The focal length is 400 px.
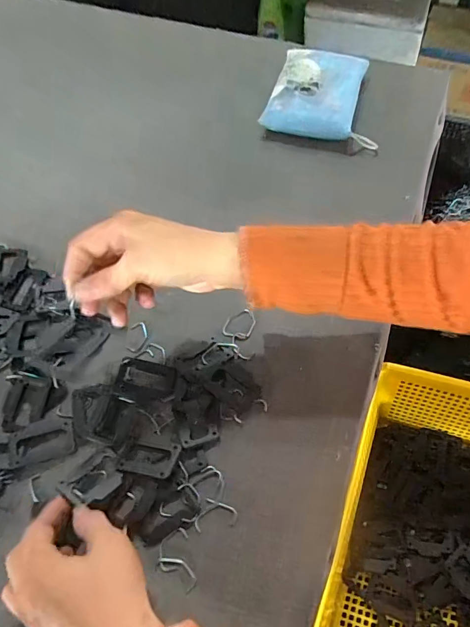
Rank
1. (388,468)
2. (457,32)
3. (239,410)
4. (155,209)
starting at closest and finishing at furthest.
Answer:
(239,410) → (388,468) → (155,209) → (457,32)

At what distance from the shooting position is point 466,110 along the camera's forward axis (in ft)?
5.330

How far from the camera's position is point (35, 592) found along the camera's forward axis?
9.80 inches

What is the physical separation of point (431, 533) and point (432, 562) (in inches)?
1.14

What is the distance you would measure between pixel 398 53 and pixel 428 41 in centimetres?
11.1

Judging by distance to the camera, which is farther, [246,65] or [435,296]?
[246,65]

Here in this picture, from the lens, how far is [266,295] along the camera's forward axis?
325 mm

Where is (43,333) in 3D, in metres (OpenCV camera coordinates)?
(-0.184, 0.028, 0.440)

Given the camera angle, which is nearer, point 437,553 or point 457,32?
point 437,553

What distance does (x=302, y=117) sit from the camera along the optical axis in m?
0.546

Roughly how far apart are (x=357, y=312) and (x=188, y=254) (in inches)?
5.62

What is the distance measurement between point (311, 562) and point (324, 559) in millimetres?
11

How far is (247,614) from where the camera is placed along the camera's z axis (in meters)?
0.275

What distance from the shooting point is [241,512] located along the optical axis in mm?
316

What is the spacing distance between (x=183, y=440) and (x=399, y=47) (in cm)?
175.5

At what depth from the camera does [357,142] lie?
53.3 cm

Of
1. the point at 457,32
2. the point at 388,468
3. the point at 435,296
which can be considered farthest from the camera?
the point at 457,32

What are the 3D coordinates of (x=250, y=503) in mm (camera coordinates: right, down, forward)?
(15, 164, 319)

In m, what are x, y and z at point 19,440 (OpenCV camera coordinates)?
(-0.187, 0.120, 0.383)

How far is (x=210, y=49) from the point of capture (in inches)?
28.50

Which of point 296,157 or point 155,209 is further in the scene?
point 155,209

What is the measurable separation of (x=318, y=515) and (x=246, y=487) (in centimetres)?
6.6

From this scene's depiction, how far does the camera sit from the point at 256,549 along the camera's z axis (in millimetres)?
299
